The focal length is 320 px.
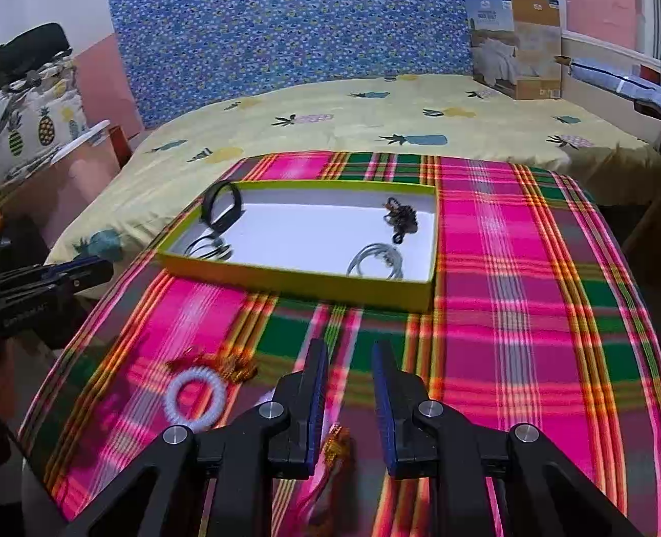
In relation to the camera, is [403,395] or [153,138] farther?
[153,138]

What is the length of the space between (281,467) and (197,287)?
0.878 ft

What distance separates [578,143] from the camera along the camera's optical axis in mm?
653

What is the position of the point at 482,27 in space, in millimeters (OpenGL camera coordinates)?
(694, 1146, -1031)

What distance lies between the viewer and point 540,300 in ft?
0.750

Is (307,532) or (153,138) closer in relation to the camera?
(307,532)

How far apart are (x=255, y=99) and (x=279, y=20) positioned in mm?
405

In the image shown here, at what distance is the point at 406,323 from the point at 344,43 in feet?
4.771

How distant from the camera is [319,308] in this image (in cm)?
26.2

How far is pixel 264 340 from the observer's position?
0.244 m

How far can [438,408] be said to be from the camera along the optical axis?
2.92 inches

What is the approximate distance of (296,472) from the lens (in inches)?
2.53

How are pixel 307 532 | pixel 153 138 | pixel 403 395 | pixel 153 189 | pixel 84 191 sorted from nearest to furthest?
pixel 403 395
pixel 307 532
pixel 153 189
pixel 84 191
pixel 153 138

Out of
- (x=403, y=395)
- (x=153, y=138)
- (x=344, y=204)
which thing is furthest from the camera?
(x=153, y=138)

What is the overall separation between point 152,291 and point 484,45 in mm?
1635

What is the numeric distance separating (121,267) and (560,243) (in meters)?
0.821

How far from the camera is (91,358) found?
243mm

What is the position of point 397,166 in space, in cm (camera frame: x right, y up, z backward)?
(9.6, 15.0, -43.7)

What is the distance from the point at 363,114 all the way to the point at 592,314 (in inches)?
35.83

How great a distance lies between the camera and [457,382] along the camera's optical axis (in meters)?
0.193

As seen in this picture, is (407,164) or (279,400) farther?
(407,164)

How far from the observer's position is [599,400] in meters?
0.152

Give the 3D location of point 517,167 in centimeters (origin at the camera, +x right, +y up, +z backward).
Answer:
(28.2, 15.5, -40.0)
